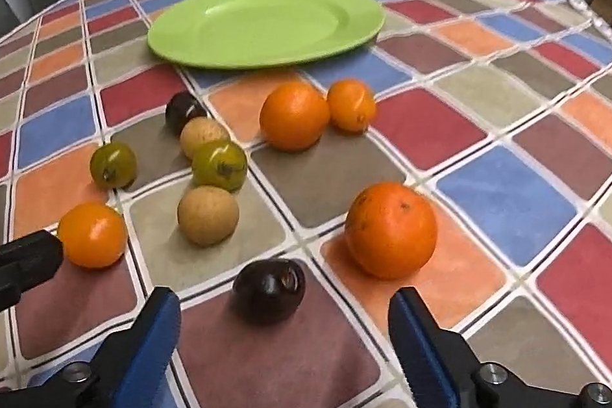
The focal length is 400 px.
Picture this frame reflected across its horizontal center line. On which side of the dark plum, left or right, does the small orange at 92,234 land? Left.
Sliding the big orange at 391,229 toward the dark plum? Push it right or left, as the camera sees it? Left.
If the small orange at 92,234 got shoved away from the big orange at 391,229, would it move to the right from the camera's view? No.
